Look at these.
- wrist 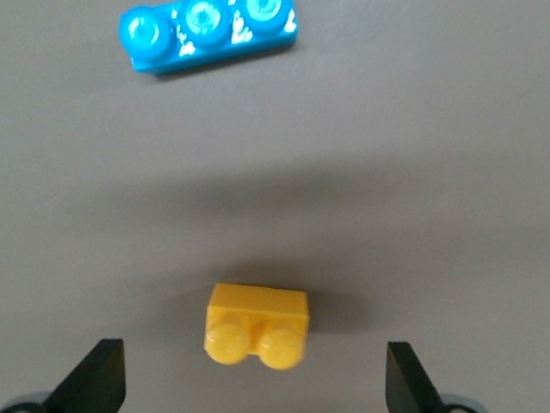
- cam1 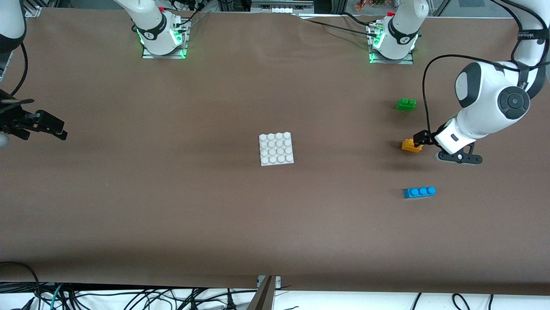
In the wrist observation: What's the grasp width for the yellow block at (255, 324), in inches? around 1.7 inches
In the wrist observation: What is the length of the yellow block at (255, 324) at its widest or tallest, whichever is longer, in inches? around 2.5 inches
